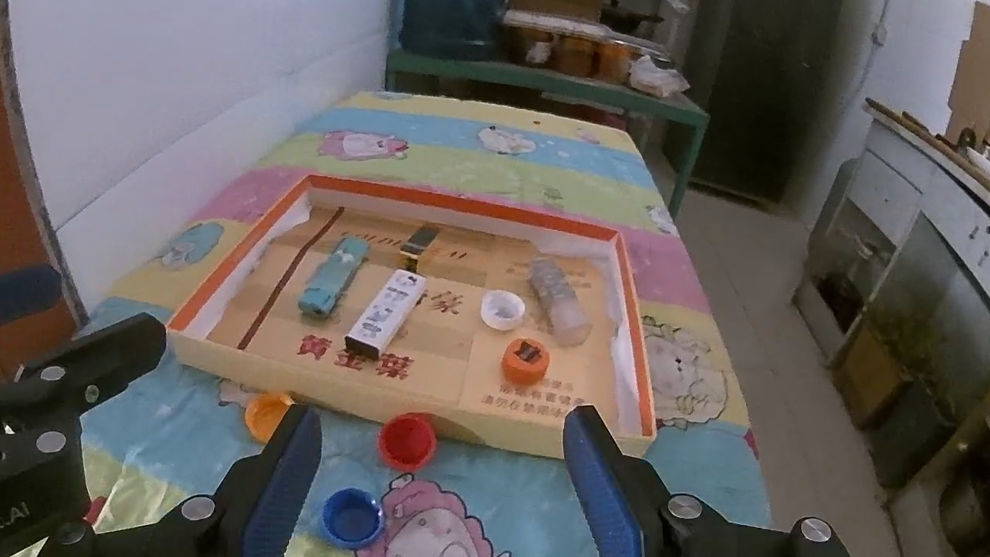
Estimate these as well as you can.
<question>If you stood opposite the camera facing the lens, which side is the teal lighter on, right or left?</question>
<answer>right</answer>
<question>Turn this picture upside down. Is the orange lid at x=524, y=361 then on the left or right of the teal lighter?</question>
<answer>left</answer>
<question>Would a line sliding down from the top of the photo reach the red plastic cap at x=405, y=441 before the teal lighter?</question>
<answer>no</answer>
<question>To blur out the part of the orange-rimmed shallow cardboard tray at x=244, y=330 for privacy, which half of the image should I blur, right or left?</question>
<answer>left</answer>
